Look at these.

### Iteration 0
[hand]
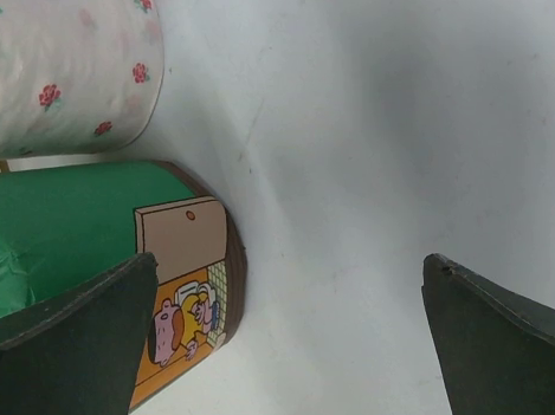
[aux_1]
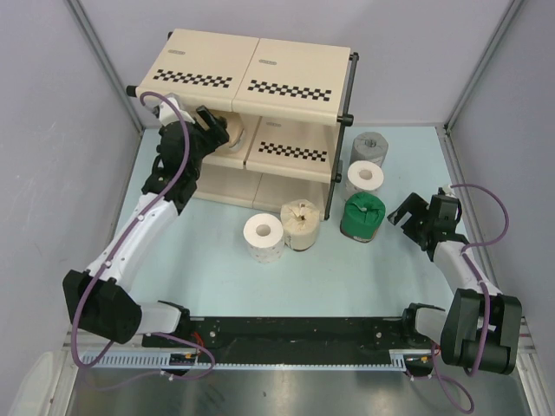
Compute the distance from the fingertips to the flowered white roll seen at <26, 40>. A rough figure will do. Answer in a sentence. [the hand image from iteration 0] The distance from the fingertips to the flowered white roll seen at <26, 40> is 5 inches.
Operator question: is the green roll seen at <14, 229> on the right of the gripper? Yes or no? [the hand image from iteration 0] no

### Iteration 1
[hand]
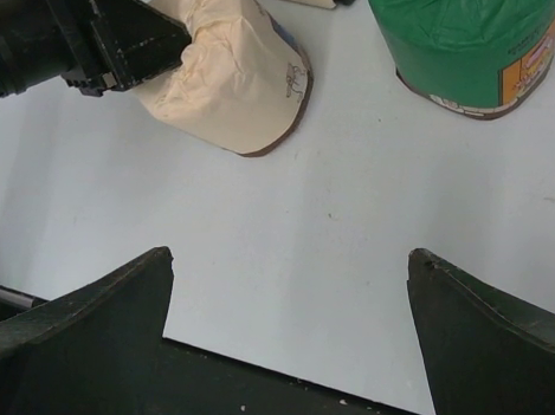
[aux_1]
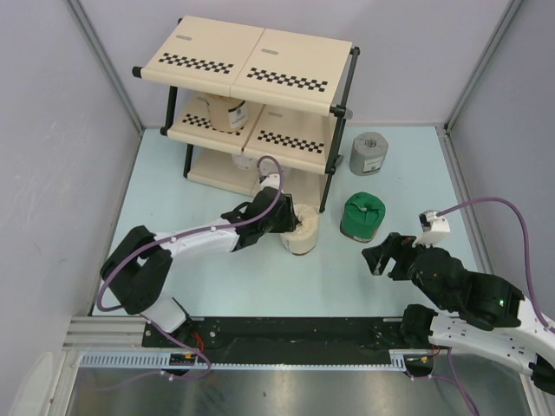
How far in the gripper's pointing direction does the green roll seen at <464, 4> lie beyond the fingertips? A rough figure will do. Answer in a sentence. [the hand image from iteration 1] Along the tool axis, the green roll seen at <464, 4> sits beyond the tool tip by 6 inches.
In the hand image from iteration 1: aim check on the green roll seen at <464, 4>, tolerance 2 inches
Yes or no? no
